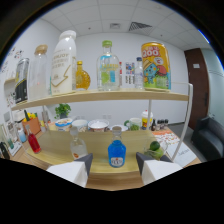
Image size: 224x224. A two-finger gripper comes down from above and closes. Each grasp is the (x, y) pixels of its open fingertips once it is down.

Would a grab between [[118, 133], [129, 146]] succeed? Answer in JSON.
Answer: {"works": true}

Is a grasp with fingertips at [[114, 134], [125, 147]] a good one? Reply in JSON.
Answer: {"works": true}

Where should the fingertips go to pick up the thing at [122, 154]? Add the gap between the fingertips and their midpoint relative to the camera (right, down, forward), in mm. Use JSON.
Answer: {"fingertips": [[109, 142], [124, 142]], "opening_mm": 31, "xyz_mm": [11, 61, 170]}

